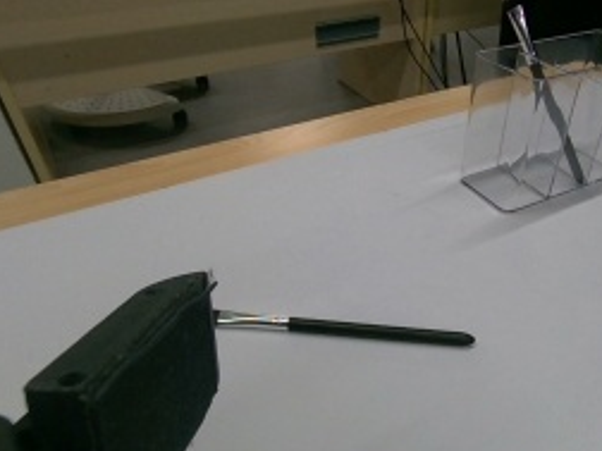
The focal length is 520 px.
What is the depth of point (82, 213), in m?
0.37
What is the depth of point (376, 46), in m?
1.87
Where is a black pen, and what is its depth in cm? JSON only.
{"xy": [228, 318], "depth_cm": 29.6}
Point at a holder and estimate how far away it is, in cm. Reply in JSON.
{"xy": [550, 125], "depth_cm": 34.9}
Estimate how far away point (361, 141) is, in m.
0.47
